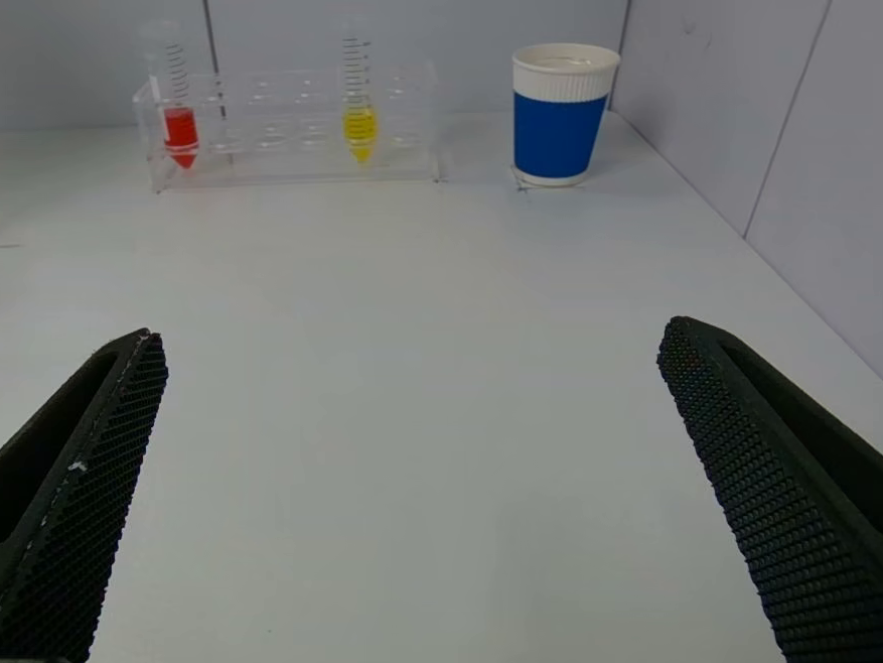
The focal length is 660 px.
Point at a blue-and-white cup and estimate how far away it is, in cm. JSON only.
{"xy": [565, 72], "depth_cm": 45.4}
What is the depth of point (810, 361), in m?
0.34
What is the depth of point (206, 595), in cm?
24.3
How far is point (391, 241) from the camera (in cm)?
45.7
